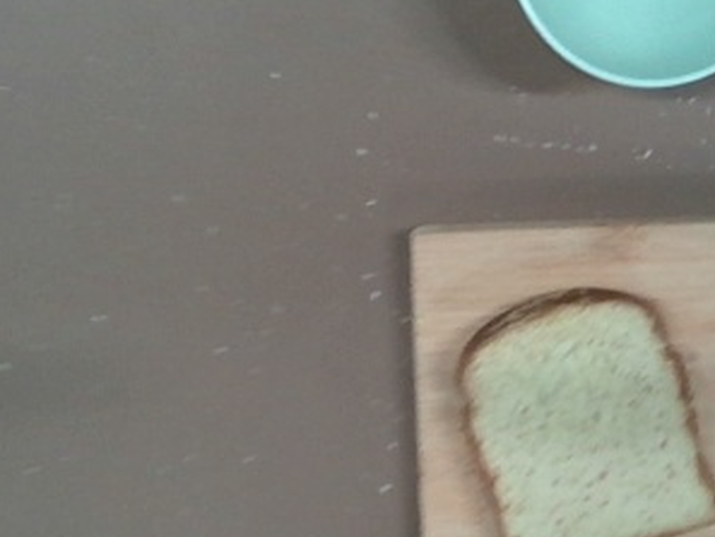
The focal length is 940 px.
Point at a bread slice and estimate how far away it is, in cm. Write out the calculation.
Location: (581, 415)
Opposite edges: (476, 459), (686, 389)
Span in the image = √((686 − 476)² + (459 − 389)²) = 221 px
Actual span ≈ 10.6 cm
Depth = focal length × actual span ÷ span in the image = 940 × 10.6 ÷ 221 = 45.1 cm
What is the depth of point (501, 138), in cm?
42.5
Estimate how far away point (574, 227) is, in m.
0.431
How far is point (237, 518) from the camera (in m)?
0.487
